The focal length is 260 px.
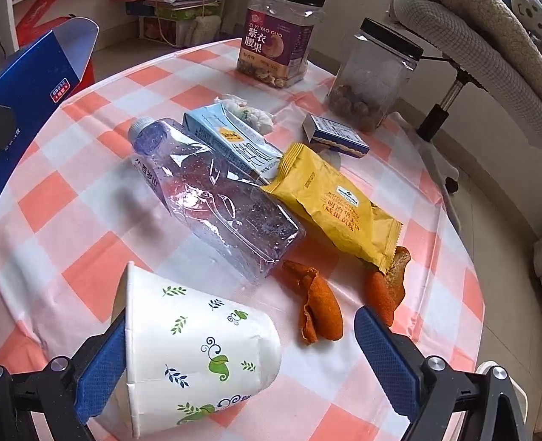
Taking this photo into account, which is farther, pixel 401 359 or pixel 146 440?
pixel 146 440

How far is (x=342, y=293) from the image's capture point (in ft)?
0.678

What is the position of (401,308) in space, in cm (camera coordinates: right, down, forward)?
(12.3, 7.9, 21.1)

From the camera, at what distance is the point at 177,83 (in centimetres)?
32.4

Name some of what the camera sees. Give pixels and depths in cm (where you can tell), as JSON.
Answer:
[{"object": "light blue milk carton", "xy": [237, 142], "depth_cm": 22.6}, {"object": "crushed clear bottle", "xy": [216, 206]}, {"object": "white paper cup", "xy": [199, 350], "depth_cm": 9.5}, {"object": "small box", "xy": [339, 136], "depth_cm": 23.8}, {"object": "office chair", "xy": [483, 65]}, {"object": "yellow wrapper", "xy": [335, 206], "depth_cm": 20.2}]

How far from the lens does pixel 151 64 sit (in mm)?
349

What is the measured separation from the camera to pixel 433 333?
0.206m

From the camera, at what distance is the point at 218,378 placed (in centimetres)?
9.7

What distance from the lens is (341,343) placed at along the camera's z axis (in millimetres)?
183

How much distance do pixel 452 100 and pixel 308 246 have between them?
66.0 centimetres

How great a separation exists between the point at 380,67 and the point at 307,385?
36.4cm

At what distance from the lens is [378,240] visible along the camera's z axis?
0.218m

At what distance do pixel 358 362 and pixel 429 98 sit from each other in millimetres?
1211

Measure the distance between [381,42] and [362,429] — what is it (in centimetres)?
40.9

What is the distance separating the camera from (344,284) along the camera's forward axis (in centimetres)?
21.2

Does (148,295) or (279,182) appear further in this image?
(279,182)

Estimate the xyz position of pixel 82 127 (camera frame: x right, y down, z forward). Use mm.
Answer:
(-221, -117, 239)

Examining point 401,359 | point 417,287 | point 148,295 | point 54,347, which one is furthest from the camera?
point 417,287
